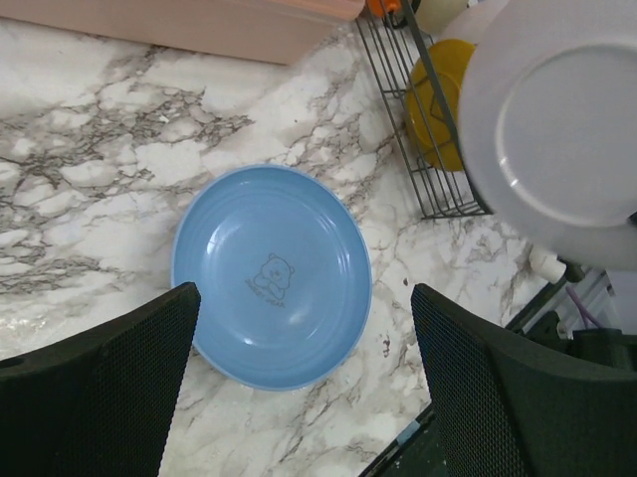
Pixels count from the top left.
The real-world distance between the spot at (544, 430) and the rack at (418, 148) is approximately 469mm.
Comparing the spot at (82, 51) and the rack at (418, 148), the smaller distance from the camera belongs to the spot at (82, 51).
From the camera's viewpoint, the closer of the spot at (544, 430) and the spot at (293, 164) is the spot at (544, 430).
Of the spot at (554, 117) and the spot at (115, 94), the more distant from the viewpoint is the spot at (115, 94).
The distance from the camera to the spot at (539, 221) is 278mm.
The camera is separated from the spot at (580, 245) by 266mm.
